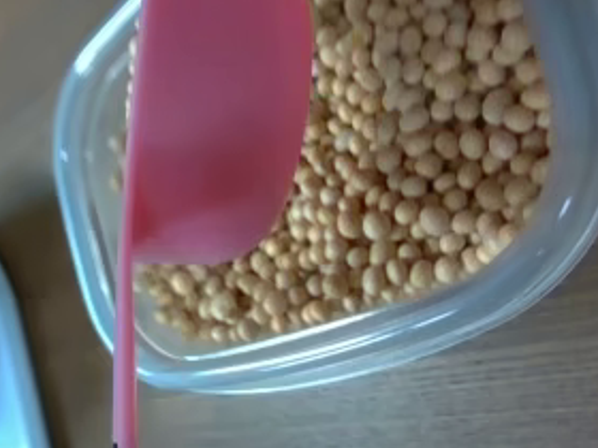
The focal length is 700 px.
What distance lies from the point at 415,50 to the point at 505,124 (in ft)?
0.10

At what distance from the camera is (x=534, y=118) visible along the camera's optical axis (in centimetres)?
17.1

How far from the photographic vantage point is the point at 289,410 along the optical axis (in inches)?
10.48

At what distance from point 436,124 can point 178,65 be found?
0.09 m

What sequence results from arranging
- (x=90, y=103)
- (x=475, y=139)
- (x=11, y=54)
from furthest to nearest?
1. (x=11, y=54)
2. (x=90, y=103)
3. (x=475, y=139)

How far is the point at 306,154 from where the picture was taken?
21.2cm

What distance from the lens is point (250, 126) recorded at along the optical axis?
0.12 meters

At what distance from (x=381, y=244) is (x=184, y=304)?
71 mm

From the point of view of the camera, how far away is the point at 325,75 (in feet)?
0.69

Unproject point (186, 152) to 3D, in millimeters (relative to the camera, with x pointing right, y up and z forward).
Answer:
(-18, 11, 111)

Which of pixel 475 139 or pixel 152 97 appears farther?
pixel 475 139

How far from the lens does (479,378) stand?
0.22m

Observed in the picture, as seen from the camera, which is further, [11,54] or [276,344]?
[11,54]

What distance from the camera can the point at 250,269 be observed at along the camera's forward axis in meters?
0.22

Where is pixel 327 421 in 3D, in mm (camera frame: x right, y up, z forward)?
(10, -72, 256)

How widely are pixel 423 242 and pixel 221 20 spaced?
96mm

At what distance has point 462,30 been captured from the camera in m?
0.18

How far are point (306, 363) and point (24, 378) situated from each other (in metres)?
0.25

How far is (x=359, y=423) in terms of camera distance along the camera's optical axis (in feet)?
0.81

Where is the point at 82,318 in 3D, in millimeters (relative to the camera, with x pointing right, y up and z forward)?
(-112, -49, 347)

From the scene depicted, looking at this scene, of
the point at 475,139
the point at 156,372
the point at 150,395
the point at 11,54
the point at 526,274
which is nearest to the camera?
the point at 526,274

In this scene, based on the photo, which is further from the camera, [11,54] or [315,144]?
[11,54]

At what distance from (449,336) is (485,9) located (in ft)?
0.25
